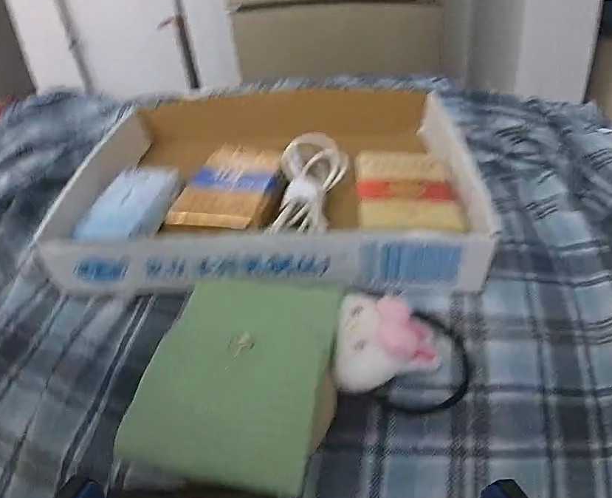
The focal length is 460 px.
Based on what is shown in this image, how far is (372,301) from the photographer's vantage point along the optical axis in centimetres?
19.5

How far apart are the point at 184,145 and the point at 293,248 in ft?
0.67

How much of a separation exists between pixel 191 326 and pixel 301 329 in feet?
0.16

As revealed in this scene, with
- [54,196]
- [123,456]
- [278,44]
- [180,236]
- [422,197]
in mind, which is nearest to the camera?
[123,456]

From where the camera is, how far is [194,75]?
1.33m

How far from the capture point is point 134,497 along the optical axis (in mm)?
134

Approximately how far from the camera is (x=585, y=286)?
229mm

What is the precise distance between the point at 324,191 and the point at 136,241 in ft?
0.39

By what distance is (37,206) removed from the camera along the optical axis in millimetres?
328

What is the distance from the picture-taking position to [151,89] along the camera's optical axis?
166.0cm

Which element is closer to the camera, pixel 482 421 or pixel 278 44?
pixel 482 421

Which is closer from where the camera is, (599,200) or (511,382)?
(511,382)

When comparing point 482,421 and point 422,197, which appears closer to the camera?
point 482,421

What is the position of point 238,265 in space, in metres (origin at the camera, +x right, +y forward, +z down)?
(-0.033, 0.220, 0.008)

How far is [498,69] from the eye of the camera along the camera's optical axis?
51.45 inches

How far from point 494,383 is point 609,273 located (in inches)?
4.73

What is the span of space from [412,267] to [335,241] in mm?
41

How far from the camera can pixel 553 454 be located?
0.512ft

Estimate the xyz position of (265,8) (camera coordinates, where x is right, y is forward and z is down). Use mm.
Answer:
(-92, 1026, -613)

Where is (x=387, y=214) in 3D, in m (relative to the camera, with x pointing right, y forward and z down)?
(0.043, 0.242, -0.019)

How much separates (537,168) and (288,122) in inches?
7.77

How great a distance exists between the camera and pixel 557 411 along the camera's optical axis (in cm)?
17.1

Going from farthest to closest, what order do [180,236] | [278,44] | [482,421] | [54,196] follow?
[278,44] > [54,196] > [180,236] > [482,421]
